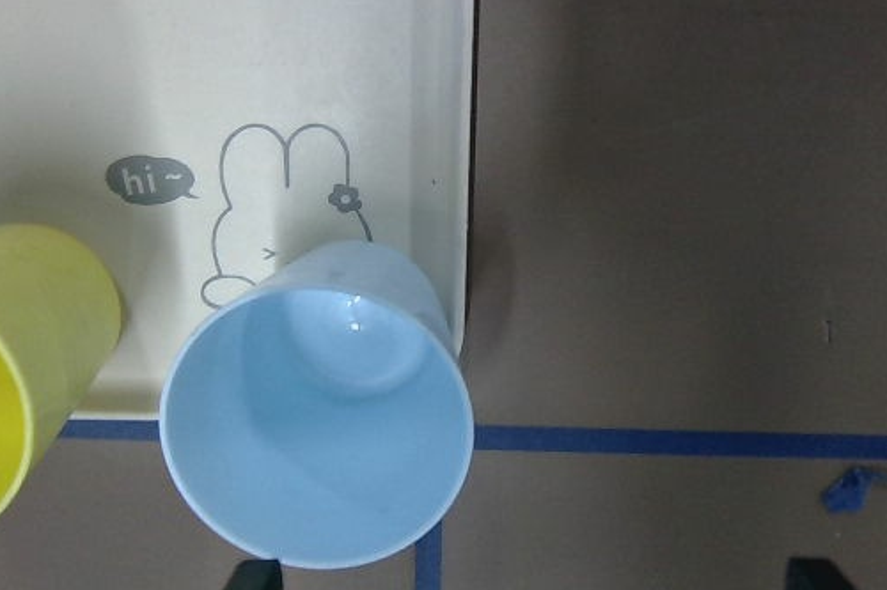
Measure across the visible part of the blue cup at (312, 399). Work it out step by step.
Physical size ≈ 7.5 cm
Edges: (243, 292), (406, 546)
Size in pixels = √((406 − 243)² + (546 − 292)²) = 302 px
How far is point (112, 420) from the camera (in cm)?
29.2
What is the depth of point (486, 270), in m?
0.278
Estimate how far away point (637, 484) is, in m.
0.303
